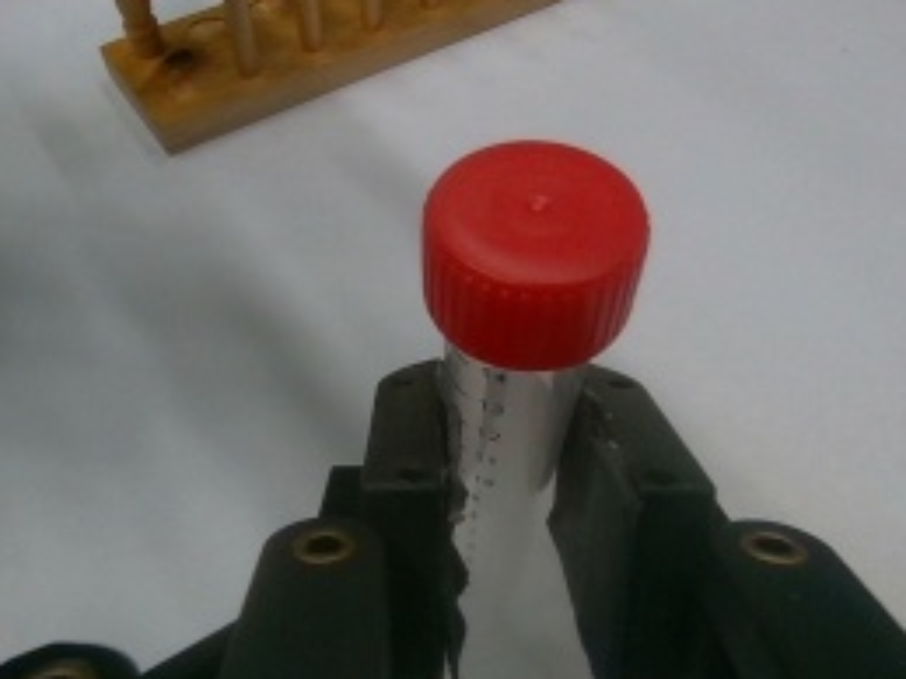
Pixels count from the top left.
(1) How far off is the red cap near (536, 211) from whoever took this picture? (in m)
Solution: 0.057
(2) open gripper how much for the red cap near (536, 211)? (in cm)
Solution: 1.6
